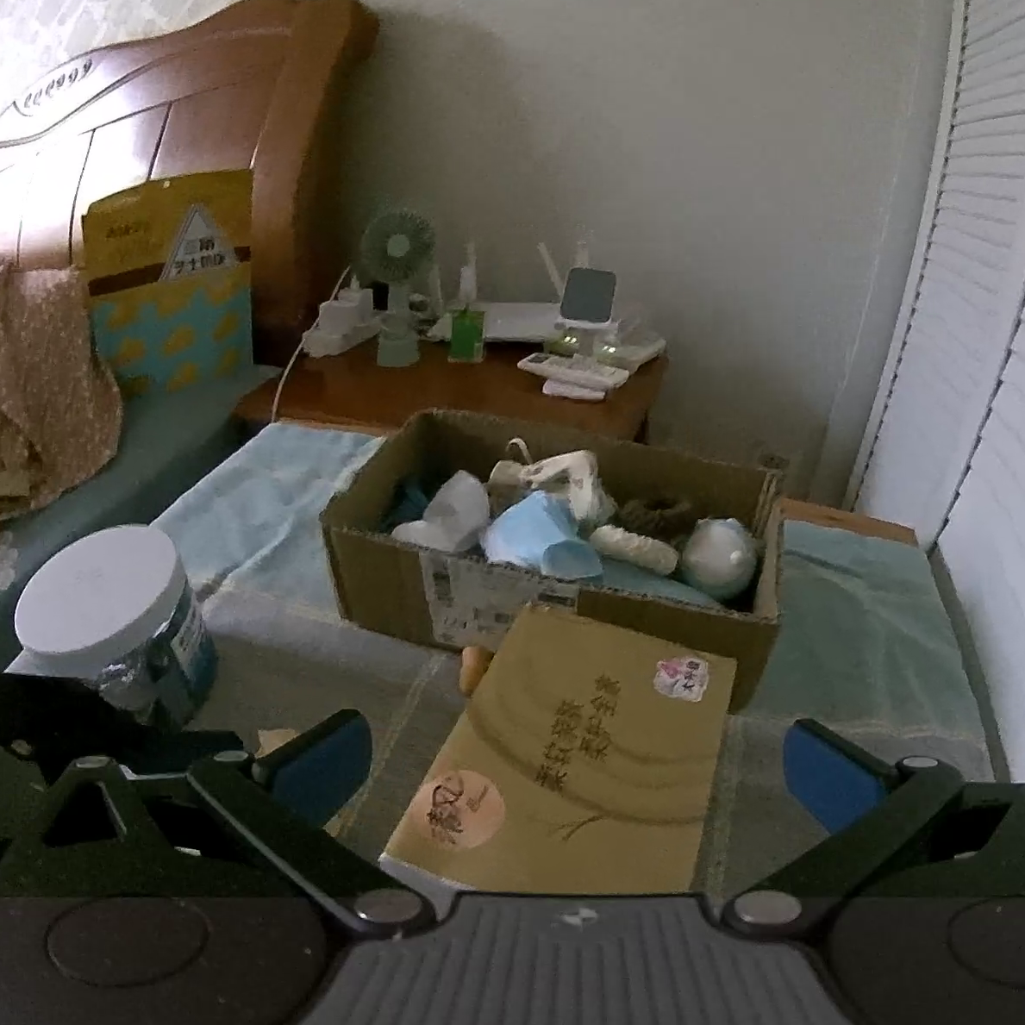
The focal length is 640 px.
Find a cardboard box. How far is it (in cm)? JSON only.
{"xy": [570, 779], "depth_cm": 20.5}
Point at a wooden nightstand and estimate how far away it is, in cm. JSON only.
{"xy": [345, 390], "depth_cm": 72.0}
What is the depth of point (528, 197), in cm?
84.6
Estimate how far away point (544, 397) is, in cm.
73.3
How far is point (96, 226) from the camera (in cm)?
54.6
